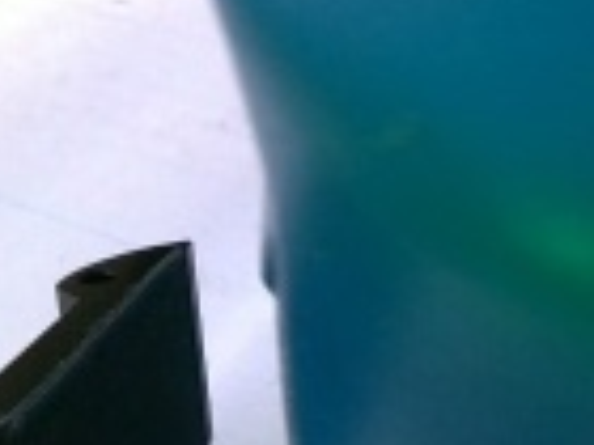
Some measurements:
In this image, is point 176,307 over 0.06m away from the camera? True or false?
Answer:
True.
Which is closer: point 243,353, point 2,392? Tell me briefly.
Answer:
Depth-wise, of point 243,353 and point 2,392, the nearer is point 2,392.
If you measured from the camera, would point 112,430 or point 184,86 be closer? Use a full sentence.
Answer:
Weighing point 112,430 against point 184,86 for camera distance, the nearer is point 112,430.
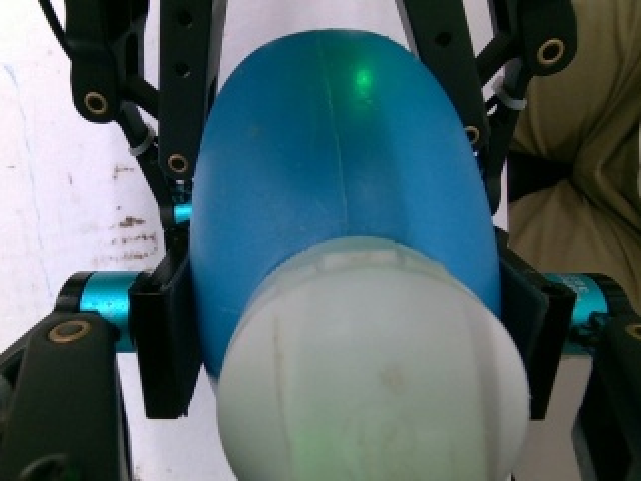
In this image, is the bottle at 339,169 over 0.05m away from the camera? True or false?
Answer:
True.
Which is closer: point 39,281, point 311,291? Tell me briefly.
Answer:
Depth-wise, of point 39,281 and point 311,291, the nearer is point 311,291.
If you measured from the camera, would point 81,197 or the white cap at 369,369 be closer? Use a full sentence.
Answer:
Weighing point 81,197 against the white cap at 369,369 for camera distance, the nearer is the white cap at 369,369.
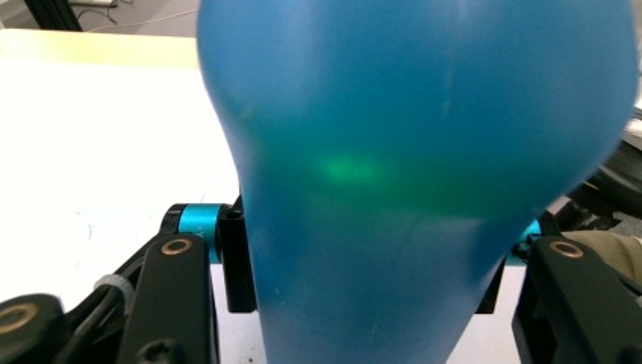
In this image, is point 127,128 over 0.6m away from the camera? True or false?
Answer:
False.
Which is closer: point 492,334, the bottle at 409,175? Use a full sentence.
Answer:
Depth-wise, of point 492,334 and the bottle at 409,175, the nearer is the bottle at 409,175.
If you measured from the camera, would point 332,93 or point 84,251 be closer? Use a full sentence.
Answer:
Weighing point 332,93 against point 84,251 for camera distance, the nearer is point 332,93.
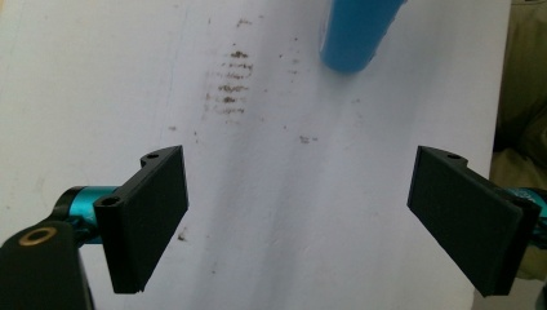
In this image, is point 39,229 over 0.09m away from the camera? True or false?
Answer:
False.
